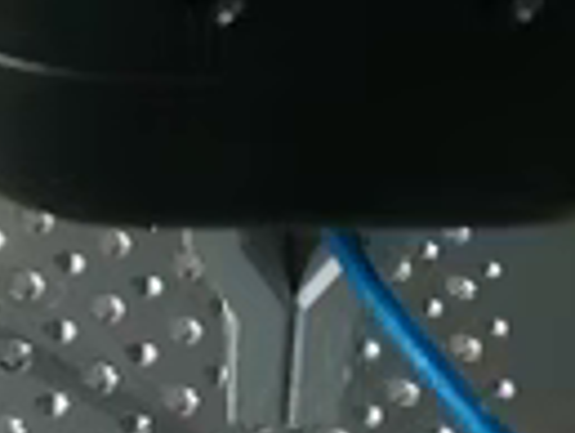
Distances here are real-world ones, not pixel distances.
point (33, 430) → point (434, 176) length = 211 millimetres.
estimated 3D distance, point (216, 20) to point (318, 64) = 7 millimetres.
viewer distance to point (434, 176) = 94 millimetres.
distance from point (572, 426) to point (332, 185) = 284 millimetres.
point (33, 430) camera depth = 289 millimetres.
